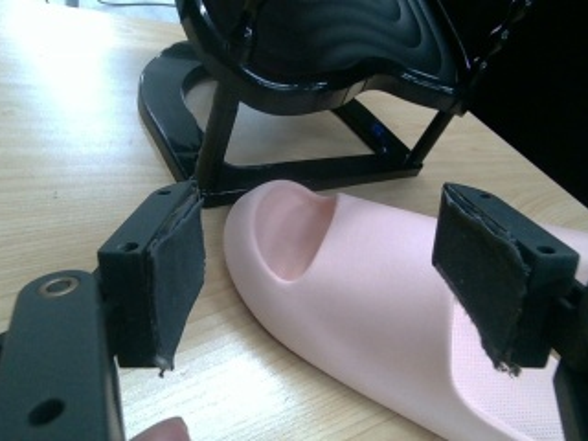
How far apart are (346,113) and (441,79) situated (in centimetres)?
13.7

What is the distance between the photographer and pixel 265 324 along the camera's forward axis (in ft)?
0.738

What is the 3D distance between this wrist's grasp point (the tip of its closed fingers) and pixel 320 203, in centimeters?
15.7

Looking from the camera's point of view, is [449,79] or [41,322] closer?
[41,322]

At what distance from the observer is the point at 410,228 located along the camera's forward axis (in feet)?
0.739

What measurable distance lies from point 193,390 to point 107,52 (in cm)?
34.1

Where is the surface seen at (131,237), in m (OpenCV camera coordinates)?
(-0.031, 0.003, 0.077)

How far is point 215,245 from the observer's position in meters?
0.266

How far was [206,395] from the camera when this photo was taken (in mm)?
195

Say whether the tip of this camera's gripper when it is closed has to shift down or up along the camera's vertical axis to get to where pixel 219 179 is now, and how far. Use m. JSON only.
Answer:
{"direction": "up", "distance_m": 0.026}

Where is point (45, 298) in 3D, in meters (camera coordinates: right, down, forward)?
(-0.043, 0.014, 0.069)

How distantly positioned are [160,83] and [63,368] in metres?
0.349

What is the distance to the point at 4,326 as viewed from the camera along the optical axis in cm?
18.6

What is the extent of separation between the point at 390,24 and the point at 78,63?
0.277 meters

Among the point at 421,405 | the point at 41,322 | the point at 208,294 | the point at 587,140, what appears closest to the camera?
the point at 41,322

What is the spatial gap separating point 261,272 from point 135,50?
31.5 cm

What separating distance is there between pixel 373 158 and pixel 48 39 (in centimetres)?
32.6

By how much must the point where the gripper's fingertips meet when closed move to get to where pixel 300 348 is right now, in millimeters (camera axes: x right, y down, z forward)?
(-1, 75, 112)

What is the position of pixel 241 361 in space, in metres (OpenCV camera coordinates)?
(-0.028, 0.076, 0.214)

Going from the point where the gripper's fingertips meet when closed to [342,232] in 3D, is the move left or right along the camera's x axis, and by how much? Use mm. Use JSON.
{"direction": "right", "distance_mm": 23}

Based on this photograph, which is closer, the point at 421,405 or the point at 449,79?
the point at 421,405

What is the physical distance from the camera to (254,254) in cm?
22.3

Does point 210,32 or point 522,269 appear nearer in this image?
point 522,269

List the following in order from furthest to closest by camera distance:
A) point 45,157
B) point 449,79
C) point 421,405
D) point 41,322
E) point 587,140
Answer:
1. point 587,140
2. point 449,79
3. point 45,157
4. point 421,405
5. point 41,322

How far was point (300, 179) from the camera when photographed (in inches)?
13.13

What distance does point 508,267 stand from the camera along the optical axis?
8.0 cm

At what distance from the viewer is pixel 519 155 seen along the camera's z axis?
1.997 ft
